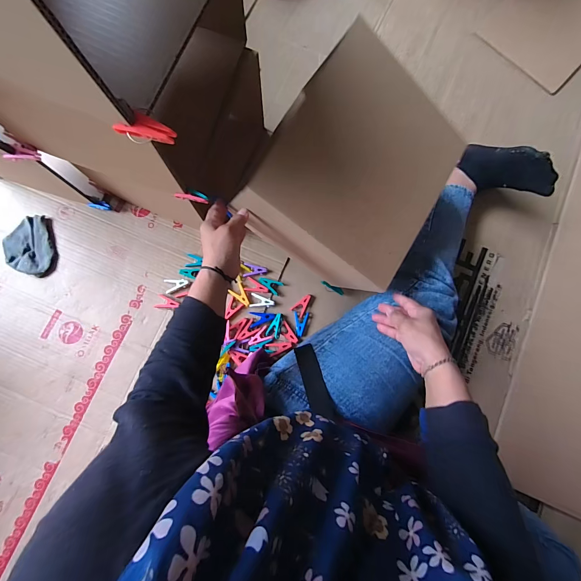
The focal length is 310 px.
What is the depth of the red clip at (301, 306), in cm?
67.5
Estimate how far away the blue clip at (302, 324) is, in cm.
66.9
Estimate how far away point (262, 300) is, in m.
0.664
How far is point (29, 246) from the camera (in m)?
0.660
